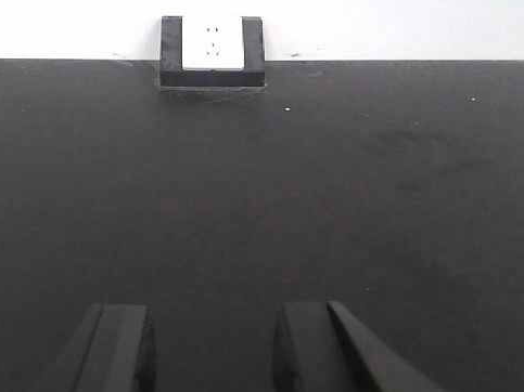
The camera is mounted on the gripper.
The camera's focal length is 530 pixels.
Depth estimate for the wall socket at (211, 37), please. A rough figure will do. 74 cm, roughly.
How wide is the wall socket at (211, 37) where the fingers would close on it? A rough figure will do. roughly 9 cm
